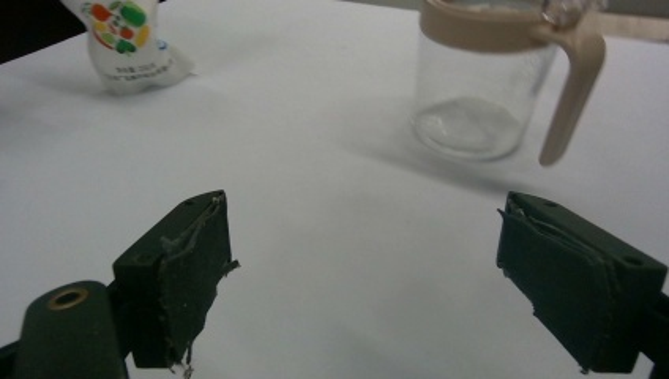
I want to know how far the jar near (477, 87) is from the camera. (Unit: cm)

The camera is 20.8 cm from the jar near (477, 87).

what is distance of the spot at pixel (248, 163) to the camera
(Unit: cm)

Maybe 24.7 cm.

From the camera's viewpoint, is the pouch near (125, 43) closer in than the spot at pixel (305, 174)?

Nope.

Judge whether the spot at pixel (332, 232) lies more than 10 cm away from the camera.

Yep.

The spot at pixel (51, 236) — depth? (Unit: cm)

That's 21.2 cm.

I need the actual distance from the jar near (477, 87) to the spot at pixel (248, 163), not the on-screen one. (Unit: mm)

roughly 159 mm

